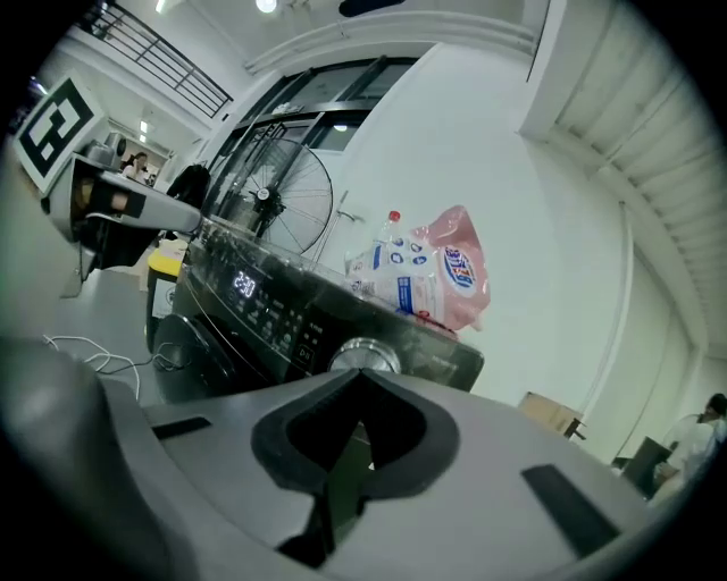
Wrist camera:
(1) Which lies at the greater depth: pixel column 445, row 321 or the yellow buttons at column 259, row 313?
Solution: not in the image
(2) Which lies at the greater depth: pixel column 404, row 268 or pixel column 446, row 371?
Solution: pixel column 404, row 268
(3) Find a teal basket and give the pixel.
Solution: can't see any teal basket
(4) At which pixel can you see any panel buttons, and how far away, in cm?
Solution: column 273, row 318, 18 centimetres
